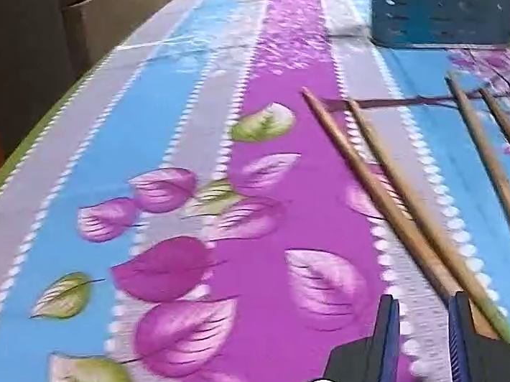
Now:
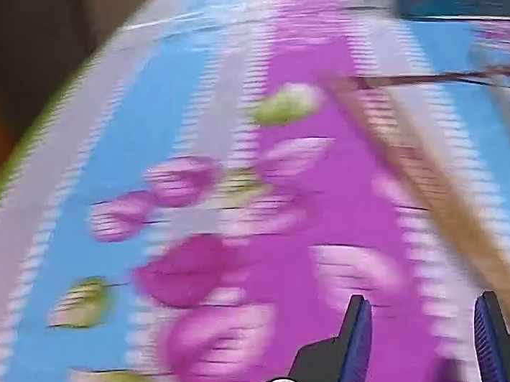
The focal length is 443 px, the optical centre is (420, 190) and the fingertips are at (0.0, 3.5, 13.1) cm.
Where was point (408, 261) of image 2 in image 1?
[375, 265]
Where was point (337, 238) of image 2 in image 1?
[307, 244]
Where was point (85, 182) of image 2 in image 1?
[72, 187]
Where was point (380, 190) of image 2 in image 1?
[352, 201]
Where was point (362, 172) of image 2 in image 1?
[334, 185]
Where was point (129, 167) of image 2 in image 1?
[114, 175]
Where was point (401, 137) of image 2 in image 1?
[373, 155]
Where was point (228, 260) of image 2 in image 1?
[203, 260]
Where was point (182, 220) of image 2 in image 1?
[161, 224]
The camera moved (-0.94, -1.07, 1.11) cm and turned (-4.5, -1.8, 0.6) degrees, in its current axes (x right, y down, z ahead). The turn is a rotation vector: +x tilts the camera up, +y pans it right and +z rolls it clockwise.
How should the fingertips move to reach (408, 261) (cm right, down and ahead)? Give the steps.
Same point in image 1: (375, 265)
Lens distortion: small
Corrected for the turn = (375, 265) rotated by (4.5, 1.8, -0.6) degrees = (390, 230)
Shift in y = 230 - 261 = -31 px
Pixels from centre = 230 - 190 = 40 px
Depth = (focal length * move down - pixels from centre * move ahead) / shift = (443 * (-1.07) - 40 * 1.11) / (-31) = (-474.01 - 44.4) / (-31) = -518.41 / (-31) = 16.7 cm
Right of the camera = (x - centre x) * depth / focal length = (408 - 420) * 16.7 / 443 = -0.5 cm
Down from the camera = (y - centre y) * depth / focal length = (261 - 190) * 16.7 / 443 = 2.7 cm
From the fingertips = (right, down, depth) - fingertips = (-0.5, 2.7, 16.7) - (0.0, 3.5, 13.1) = (-0.5, -0.8, 3.6) cm
Is that point where the fingertips would close? no
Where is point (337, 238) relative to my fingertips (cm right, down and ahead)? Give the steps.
Same point in image 1: (307, 244)
Lens distortion: small
Corrected for the turn = (307, 244) rotated by (4.5, 1.8, -0.6) degrees = (323, 210)
Shift in y = 210 - 238 = -28 px
Pixels from centre = 210 - 190 = 20 px
Depth = (focal length * move down - pixels from centre * move ahead) / shift = (443 * (-1.07) - 20 * 1.11) / (-28) = (-474.01 - 22.2) / (-28) = -496.21 / (-28) = 17.7 cm
Right of the camera = (x - centre x) * depth / focal length = (337 - 420) * 17.7 / 443 = -3.3 cm
Down from the camera = (y - centre y) * depth / focal length = (238 - 190) * 17.7 / 443 = 1.9 cm
From the fingertips = (right, down, depth) - fingertips = (-3.3, 1.9, 17.7) - (0.0, 3.5, 13.1) = (-3.3, -1.6, 4.6) cm
Is that point where the fingertips would close? no
